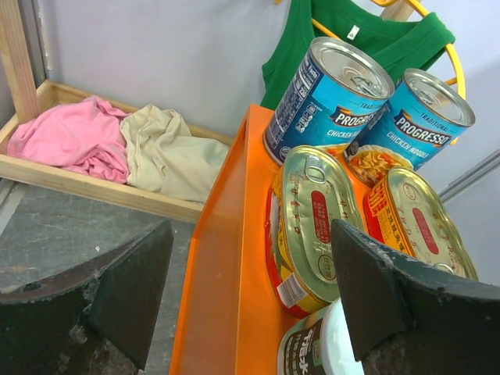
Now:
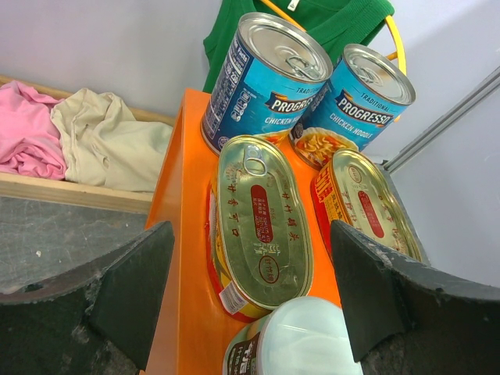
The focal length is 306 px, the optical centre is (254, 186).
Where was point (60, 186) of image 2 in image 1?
[122, 189]
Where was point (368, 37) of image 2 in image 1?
[427, 64]
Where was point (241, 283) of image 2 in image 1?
[302, 276]
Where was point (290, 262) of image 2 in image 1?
hidden
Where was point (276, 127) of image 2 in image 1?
[336, 140]
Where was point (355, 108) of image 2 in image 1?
[414, 128]
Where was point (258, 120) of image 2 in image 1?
[321, 132]
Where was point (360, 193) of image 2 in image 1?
[414, 210]
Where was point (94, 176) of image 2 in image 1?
[152, 182]
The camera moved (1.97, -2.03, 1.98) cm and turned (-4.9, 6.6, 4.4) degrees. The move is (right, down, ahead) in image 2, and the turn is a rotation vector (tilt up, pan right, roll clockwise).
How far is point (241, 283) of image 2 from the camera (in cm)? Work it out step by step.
Match in image 1: (302, 276)
Lens distortion: small
Without the rotation = (302, 276) rotated by (4.9, -6.6, -4.4) degrees = (271, 245)
Parallax in y = 245 - 283 = -38 px
Pixels from centre = 245 - 186 = 59 px
Depth = (focal length · move down - pixels from centre · move ahead) / parallax = (306 · (-2.03) - 59 · 1.98) / (-38) = (-621.18 - 116.82) / (-38) = -738 / (-38) = 19.4 cm
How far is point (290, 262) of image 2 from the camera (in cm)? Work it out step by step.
Match in image 1: hidden, so can't triangulate
Depth ≈ 21.3 cm
